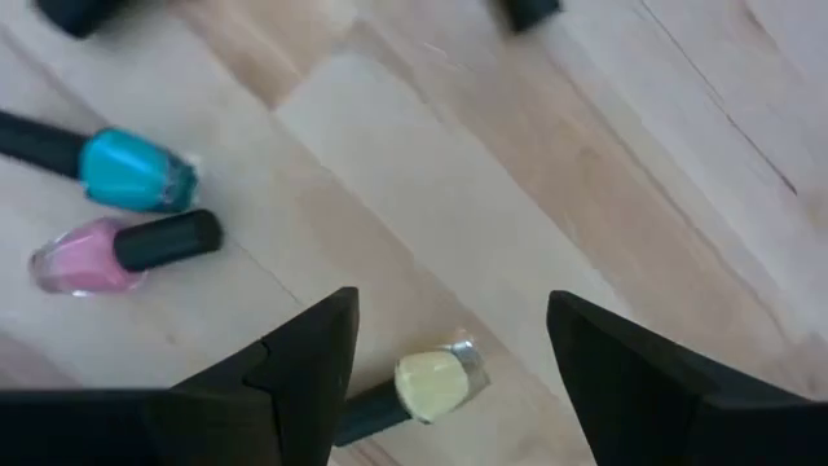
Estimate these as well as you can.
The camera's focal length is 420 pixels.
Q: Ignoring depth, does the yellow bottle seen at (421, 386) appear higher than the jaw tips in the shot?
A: No.
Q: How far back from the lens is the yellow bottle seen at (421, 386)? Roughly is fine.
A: 159 millimeters.
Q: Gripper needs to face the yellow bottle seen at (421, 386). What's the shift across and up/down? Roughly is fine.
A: Left 8 millimeters, then down 54 millimeters.
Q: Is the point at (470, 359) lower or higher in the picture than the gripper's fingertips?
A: Lower.
